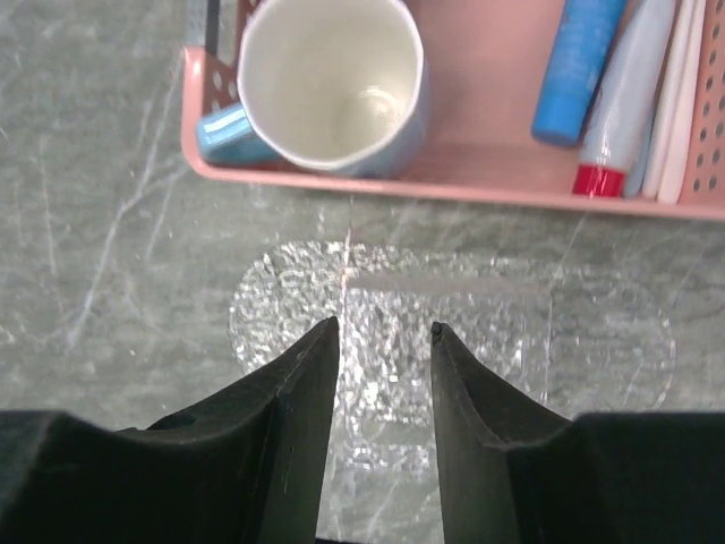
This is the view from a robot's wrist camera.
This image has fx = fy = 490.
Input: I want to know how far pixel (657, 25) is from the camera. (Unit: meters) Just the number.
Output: 0.258
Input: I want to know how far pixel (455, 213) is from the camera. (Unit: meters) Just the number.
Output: 0.318
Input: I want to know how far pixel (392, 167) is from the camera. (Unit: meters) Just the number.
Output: 0.250
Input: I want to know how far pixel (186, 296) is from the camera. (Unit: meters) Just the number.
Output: 0.353
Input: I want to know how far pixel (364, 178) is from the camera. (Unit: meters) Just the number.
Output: 0.250
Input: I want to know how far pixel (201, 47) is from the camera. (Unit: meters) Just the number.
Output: 0.252
